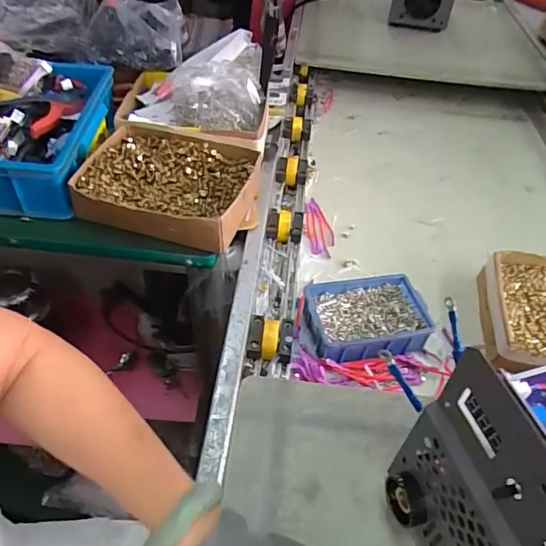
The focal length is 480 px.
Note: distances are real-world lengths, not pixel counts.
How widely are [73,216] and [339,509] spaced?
0.480 metres

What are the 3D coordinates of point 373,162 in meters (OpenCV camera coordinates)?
(0.193, -0.213, 0.928)

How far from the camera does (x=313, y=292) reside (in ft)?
1.997

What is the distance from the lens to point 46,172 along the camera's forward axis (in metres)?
0.574

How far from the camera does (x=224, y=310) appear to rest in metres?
0.644

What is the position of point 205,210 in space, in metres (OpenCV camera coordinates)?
(-0.085, -0.079, 0.610)

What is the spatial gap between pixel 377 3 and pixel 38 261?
984mm

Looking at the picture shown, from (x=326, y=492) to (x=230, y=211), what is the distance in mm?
333

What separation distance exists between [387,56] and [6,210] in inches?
33.47

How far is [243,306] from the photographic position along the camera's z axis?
1.807ft

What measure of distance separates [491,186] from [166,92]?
23.08 inches

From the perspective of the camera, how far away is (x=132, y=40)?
0.822m

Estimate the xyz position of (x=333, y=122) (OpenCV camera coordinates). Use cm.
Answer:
(12.9, -32.0, 102.3)

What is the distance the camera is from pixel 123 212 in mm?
590

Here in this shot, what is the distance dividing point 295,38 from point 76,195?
2.655ft

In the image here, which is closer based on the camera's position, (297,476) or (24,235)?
(297,476)

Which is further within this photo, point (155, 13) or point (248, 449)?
point (155, 13)

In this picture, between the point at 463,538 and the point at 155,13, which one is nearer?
the point at 463,538

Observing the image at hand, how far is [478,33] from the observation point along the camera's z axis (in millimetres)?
1200

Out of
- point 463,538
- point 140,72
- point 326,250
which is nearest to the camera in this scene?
point 463,538

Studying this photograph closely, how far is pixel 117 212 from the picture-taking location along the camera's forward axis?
1.939 ft

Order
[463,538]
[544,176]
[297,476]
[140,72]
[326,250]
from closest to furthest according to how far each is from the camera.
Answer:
[463,538] < [297,476] < [326,250] < [140,72] < [544,176]

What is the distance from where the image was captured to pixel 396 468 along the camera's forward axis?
0.391 m
